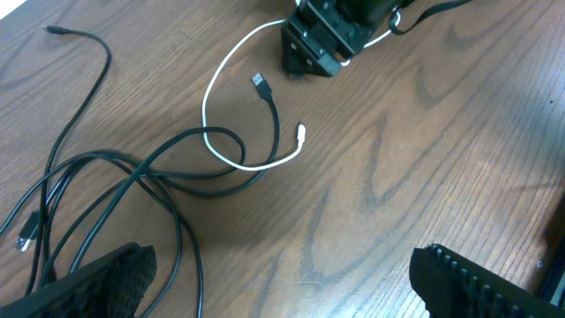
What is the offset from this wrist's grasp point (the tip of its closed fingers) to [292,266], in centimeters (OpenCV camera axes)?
(0.9, 7.0, 18.4)

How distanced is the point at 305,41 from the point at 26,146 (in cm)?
35.5

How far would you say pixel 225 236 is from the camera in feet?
0.960

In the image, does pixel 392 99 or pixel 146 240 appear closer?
pixel 146 240

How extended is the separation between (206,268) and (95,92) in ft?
0.877

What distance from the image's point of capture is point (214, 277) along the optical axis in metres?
0.280

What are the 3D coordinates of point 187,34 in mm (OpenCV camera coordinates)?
(-132, -170, 387)

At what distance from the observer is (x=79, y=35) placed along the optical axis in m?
0.399

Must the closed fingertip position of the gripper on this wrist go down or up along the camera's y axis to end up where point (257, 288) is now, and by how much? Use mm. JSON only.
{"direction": "down", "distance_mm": 90}

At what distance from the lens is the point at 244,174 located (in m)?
0.314

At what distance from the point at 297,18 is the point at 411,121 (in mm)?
170

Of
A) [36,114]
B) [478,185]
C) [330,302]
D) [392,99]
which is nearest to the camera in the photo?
[330,302]

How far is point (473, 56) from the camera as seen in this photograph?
34.7 centimetres

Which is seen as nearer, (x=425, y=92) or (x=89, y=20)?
(x=425, y=92)

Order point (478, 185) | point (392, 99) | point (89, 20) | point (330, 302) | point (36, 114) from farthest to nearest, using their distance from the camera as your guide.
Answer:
point (89, 20), point (36, 114), point (392, 99), point (478, 185), point (330, 302)

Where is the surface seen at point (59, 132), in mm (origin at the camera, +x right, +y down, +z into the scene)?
(-276, -34, 348)

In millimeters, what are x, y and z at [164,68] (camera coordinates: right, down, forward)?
(-155, -118, 370)

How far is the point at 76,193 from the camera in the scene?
319mm

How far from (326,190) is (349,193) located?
0.95 inches

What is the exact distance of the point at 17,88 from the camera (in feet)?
1.225

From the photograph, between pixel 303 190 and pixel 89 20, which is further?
pixel 89 20

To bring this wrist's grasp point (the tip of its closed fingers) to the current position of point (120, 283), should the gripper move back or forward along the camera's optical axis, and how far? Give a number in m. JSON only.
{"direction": "back", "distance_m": 0.020}

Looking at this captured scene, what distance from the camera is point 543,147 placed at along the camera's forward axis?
30.3cm

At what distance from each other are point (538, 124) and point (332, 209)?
248 millimetres

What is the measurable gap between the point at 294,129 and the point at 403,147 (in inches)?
4.77

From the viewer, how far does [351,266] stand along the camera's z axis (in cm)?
27.6

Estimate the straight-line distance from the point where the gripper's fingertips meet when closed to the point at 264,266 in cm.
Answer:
20.0
